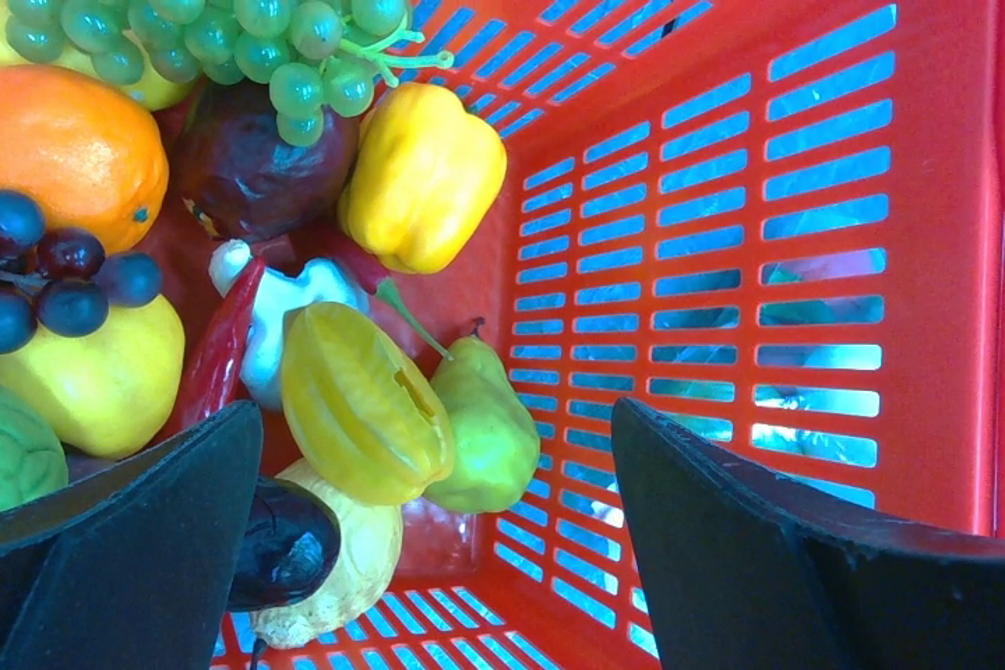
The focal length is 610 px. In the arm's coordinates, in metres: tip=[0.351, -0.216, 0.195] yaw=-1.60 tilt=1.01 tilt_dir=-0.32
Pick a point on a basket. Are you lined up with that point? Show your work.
Basket: at (730, 264)
Spot straight below the gripper: (327, 397)
Gap right in the picture ≈ 0.142 m
Gap up in the picture ≈ 0.052 m
Picture right, in the arm's axes = (cos(yaw), sin(yaw)) = (cos(-1.60), sin(-1.60)) = (-0.029, -1.000)
Picture up, in the arm's axes = (-sin(yaw), cos(yaw)) = (1.000, -0.029)
Move = gap right × picture right + gap up × picture up = 0.142 × (-0.029, -1.000) + 0.052 × (1.000, -0.029) = (0.048, -0.144) m
Goal = tip + move = (0.351, -0.216) + (0.048, -0.144) = (0.399, -0.360) m
Length of the move = √(0.048² + (-0.144)²) = 0.152 m
Lined up (within 0.02 m)? 0.152 ≥ 0.02, so no
